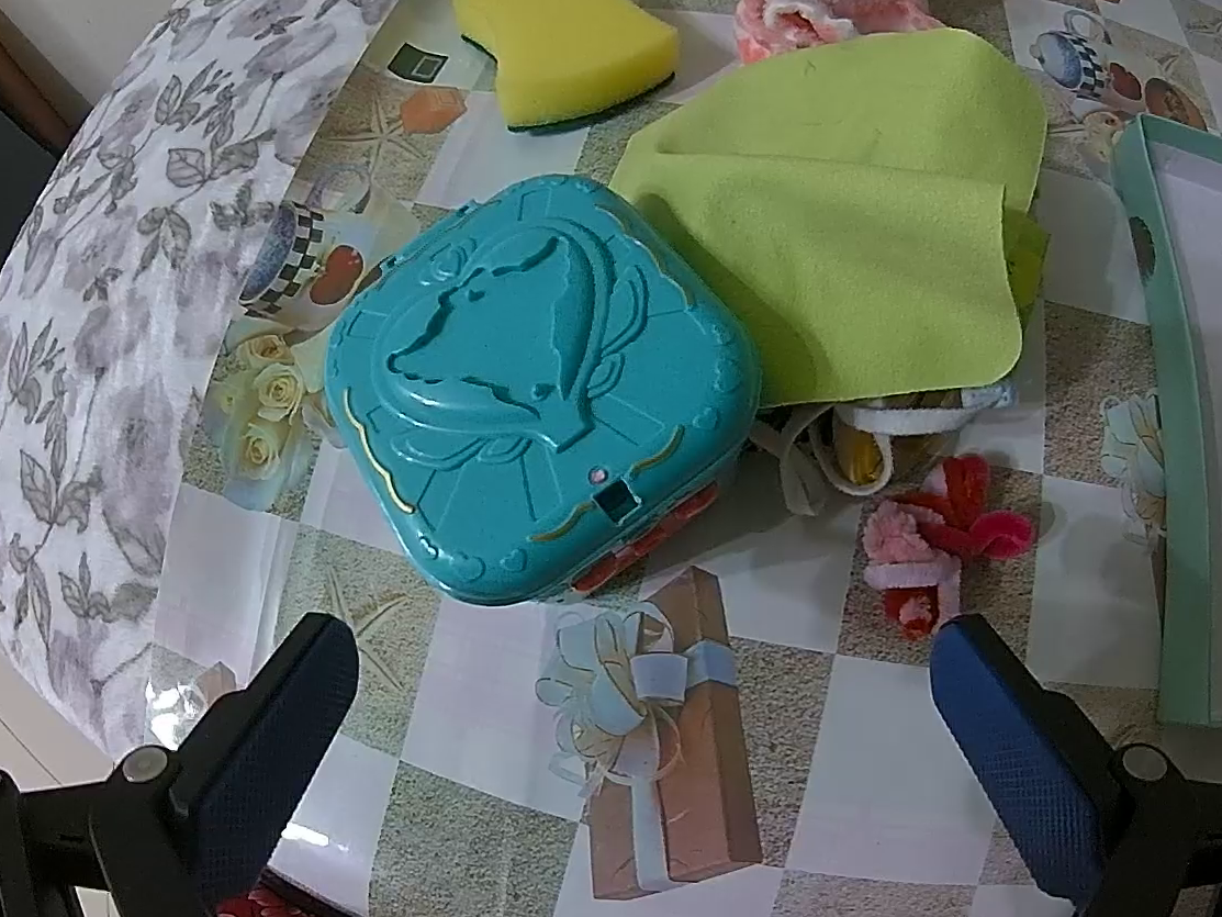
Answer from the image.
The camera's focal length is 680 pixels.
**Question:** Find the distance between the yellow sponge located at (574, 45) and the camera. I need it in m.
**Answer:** It's 0.237 metres away.

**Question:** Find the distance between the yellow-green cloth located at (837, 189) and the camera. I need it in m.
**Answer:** It's 0.129 metres away.

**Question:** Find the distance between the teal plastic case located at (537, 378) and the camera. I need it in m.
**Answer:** It's 0.127 metres away.

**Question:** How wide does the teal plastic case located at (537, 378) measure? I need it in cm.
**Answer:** Roughly 7.8 centimetres.

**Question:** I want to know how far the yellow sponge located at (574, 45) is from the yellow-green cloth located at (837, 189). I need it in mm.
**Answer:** Roughly 163 millimetres in a straight line.

